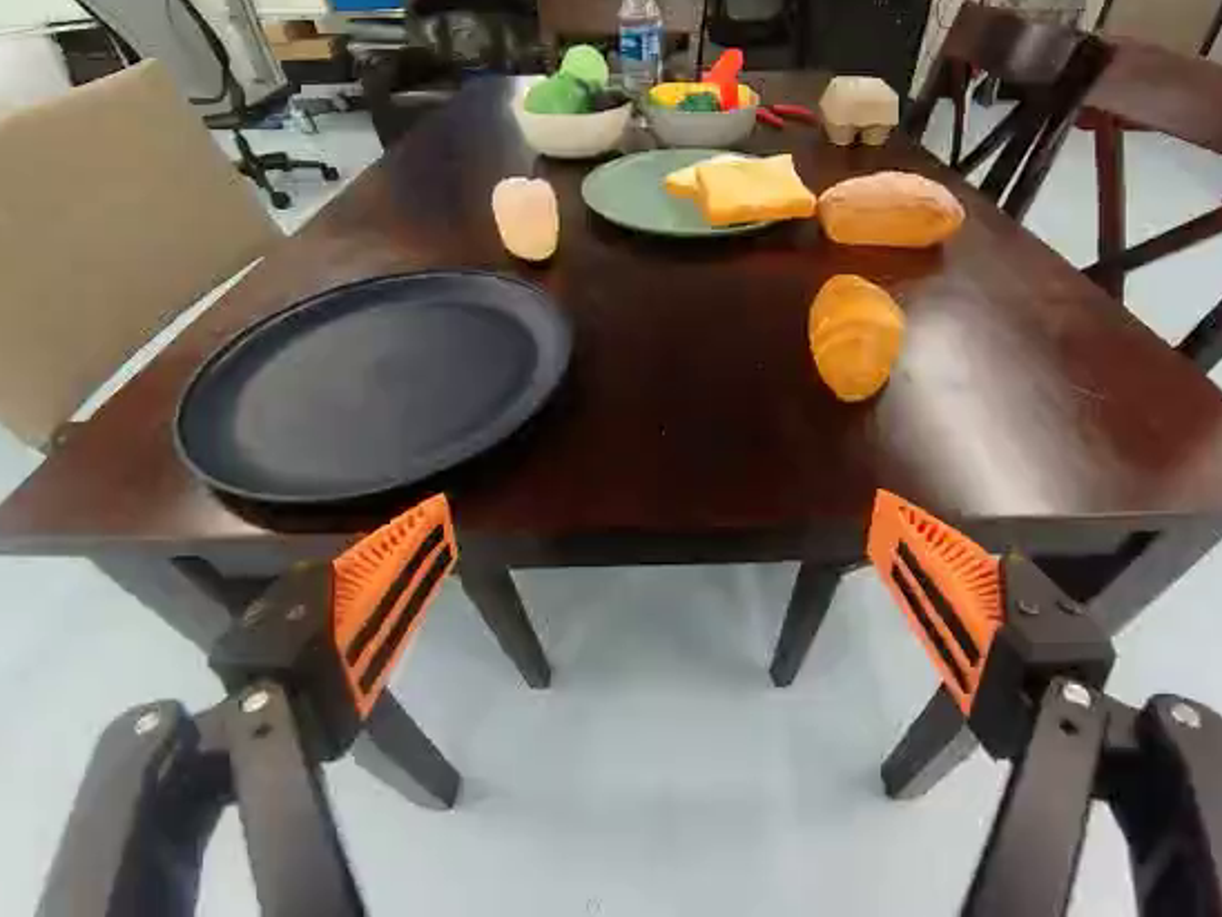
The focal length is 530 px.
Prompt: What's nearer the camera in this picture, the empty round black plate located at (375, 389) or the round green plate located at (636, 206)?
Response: empty round black plate

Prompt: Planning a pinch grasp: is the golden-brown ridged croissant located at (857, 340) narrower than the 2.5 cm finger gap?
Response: No.

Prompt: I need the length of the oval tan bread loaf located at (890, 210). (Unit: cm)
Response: 13.5

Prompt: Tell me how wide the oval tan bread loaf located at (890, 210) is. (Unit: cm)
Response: 6.8

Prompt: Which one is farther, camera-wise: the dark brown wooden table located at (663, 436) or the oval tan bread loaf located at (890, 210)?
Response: oval tan bread loaf

